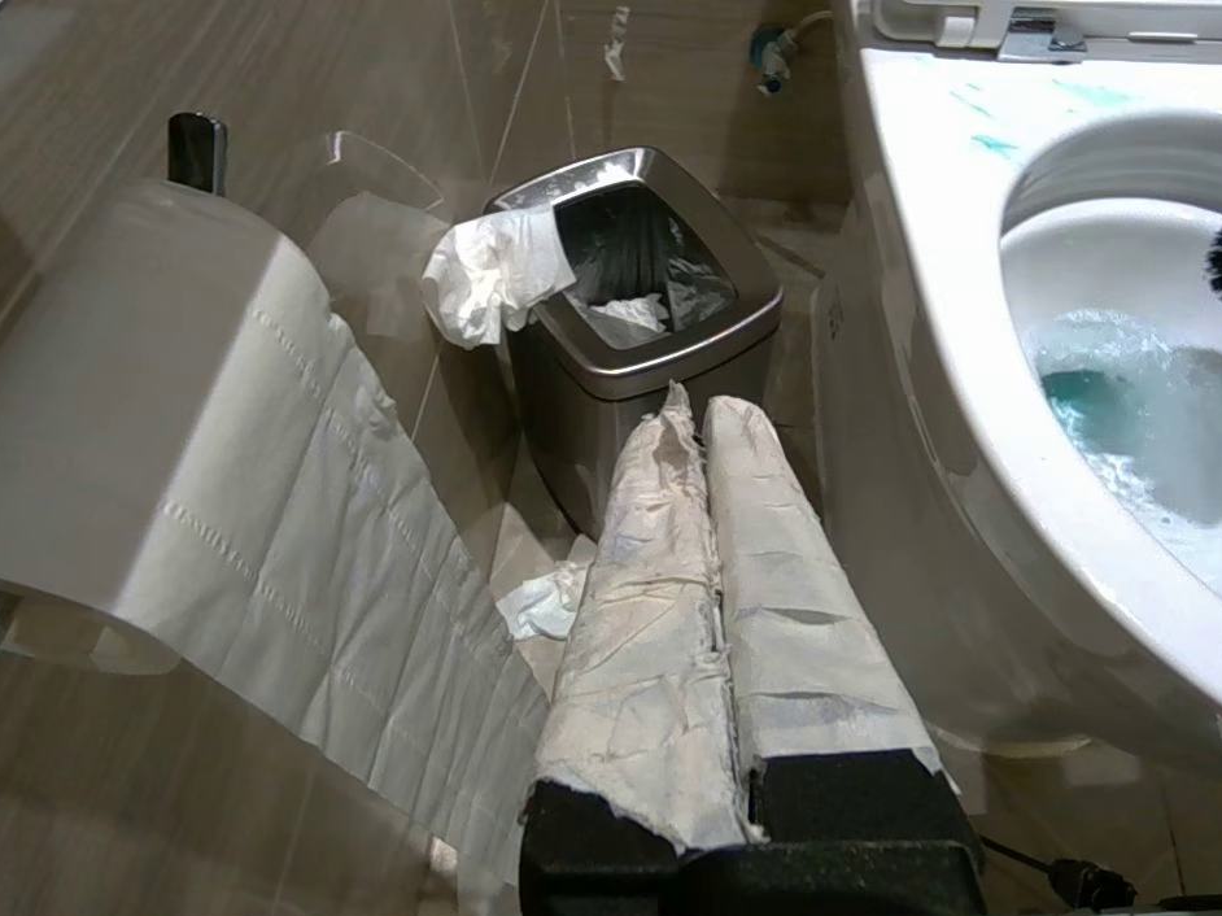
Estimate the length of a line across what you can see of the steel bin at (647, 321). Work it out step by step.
Real size ≈ 22.4 cm
Edge pixels: (512, 380), (772, 268)
Size in pixels = √((772 − 512)² + (380 − 268)²) = 283 px
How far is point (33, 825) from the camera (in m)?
0.269
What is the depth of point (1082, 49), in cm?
55.9
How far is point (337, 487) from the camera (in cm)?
24.4
